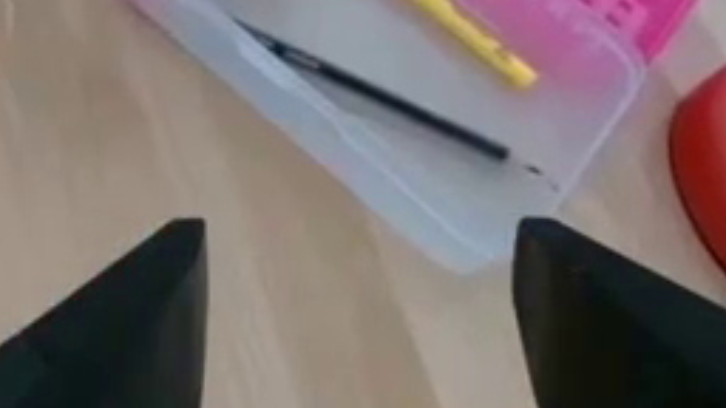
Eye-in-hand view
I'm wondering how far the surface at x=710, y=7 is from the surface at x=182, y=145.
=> Approximately 0.313 m.
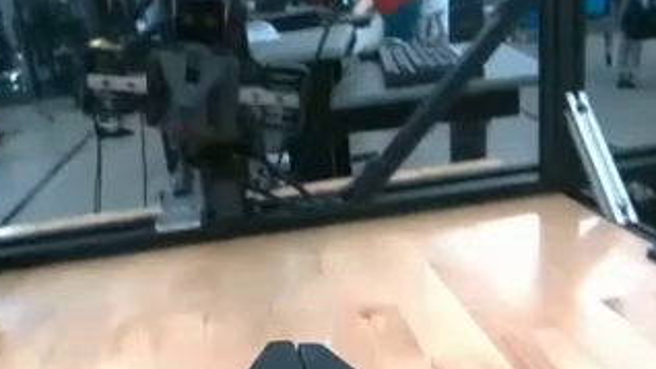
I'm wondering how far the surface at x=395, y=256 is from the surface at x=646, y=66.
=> Approximately 5.399 m.
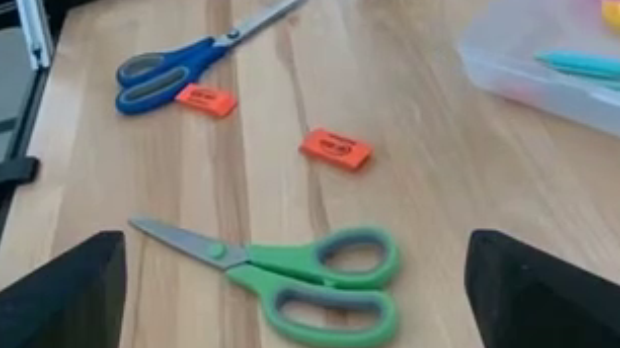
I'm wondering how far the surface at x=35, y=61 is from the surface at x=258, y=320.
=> Approximately 0.392 m.
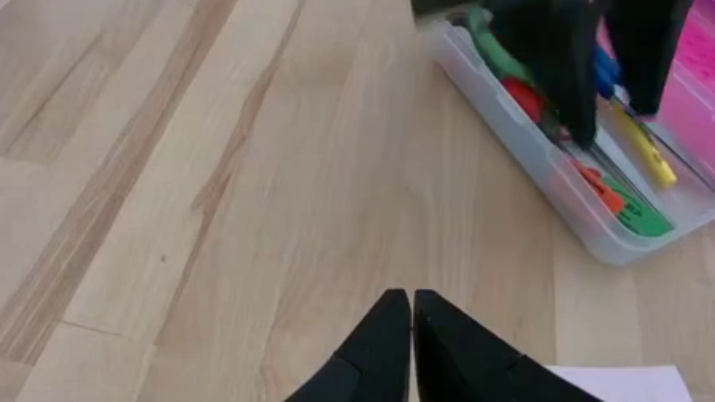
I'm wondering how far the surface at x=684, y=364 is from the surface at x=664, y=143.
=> Approximately 0.143 m.
